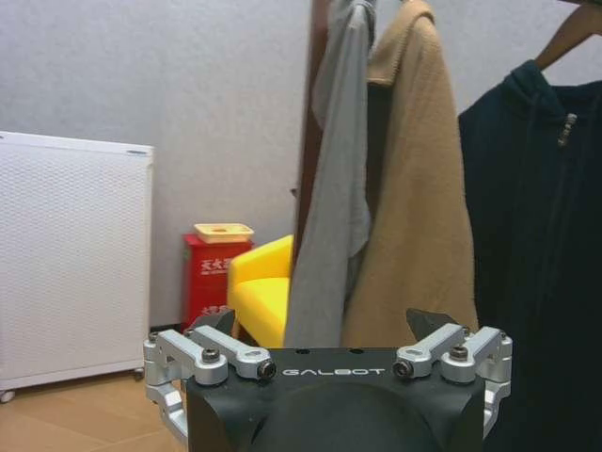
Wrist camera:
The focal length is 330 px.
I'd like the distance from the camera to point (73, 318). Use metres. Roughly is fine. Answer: 1.16
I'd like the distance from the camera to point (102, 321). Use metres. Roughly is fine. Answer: 1.20
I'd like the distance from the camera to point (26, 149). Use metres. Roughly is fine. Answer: 1.00
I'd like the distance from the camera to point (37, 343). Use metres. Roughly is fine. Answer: 1.13
